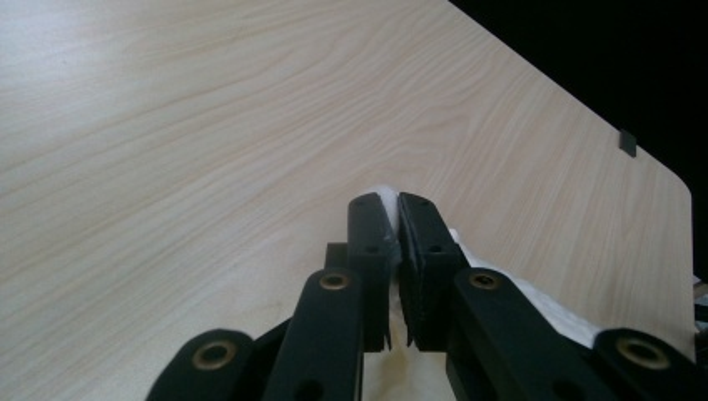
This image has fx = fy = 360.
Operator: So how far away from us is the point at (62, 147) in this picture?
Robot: 18.0 cm
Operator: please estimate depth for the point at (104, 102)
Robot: 20.2 cm
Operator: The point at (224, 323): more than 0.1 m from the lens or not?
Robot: yes
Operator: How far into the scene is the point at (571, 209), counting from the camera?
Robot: 30.4 cm
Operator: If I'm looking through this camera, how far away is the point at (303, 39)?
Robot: 30.4 cm
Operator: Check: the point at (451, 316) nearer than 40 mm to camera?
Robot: no
